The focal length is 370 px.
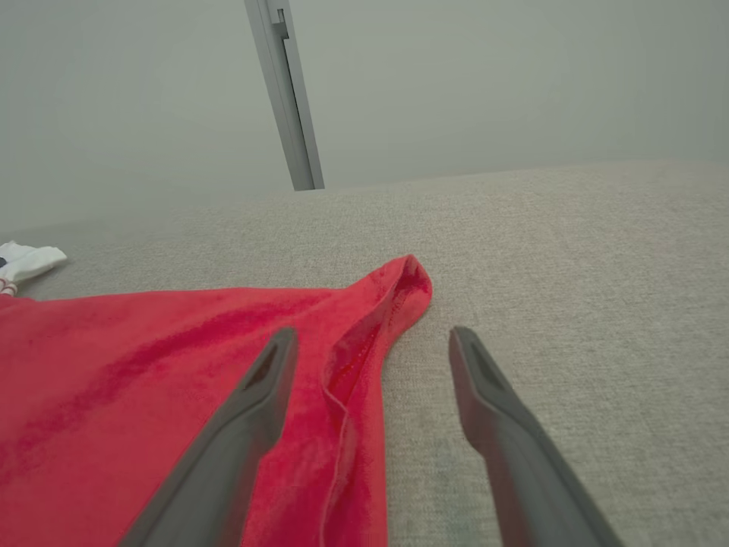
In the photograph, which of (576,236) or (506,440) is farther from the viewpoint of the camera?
(576,236)

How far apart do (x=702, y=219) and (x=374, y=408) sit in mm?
258

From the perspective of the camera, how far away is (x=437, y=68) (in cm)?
56.3

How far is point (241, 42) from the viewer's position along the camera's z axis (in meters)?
0.571

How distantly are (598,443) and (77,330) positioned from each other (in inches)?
9.77

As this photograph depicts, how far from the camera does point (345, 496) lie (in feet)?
0.382

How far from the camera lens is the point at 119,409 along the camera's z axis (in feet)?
0.503

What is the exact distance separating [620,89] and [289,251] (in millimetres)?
586

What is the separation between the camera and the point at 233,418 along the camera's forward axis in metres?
0.074

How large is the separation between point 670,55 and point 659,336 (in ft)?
1.908

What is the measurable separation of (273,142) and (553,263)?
0.557m

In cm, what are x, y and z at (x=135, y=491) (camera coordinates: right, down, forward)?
(-8.2, 7.8, 12.5)

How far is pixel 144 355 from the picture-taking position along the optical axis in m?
0.172

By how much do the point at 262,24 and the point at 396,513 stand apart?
63.9 cm

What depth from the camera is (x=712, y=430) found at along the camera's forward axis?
0.125 m

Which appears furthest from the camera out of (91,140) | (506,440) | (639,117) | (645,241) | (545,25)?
(91,140)

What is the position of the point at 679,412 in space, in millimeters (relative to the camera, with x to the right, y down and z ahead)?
(117, 51, 131)

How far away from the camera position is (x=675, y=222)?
0.789 ft

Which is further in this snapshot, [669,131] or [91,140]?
[91,140]

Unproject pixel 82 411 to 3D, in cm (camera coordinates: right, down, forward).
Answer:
(-12.1, 5.9, 15.3)

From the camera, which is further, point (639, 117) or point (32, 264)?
point (639, 117)

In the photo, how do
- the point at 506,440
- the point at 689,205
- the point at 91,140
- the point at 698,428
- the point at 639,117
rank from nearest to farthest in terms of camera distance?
the point at 506,440, the point at 698,428, the point at 689,205, the point at 639,117, the point at 91,140

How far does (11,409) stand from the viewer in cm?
15.7
